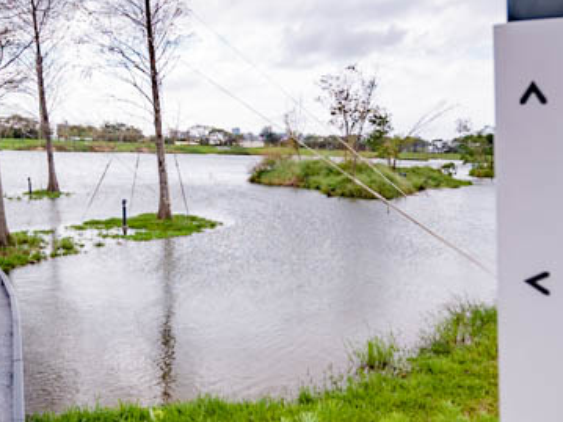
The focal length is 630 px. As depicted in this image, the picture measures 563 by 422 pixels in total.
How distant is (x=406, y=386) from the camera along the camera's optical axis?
634cm

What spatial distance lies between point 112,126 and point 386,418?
15630mm

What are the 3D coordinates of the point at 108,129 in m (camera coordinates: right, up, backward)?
(-5.82, 2.72, -20.21)

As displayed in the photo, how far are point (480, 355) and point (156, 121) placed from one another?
11428mm

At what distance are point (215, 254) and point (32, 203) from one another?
410 inches

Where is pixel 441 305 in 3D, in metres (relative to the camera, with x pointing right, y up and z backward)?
(2.04, -1.35, -9.70)

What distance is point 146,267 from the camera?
11.3m

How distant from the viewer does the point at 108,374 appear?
6.05m

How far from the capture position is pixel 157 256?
1240cm

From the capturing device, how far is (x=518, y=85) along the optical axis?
1.42 meters

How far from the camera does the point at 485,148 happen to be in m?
31.1

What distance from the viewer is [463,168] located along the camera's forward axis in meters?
43.2

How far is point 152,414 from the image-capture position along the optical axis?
351cm

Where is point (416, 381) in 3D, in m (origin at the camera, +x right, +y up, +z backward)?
(1.16, -1.64, -6.48)

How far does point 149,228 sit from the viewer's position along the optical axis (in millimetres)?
15739
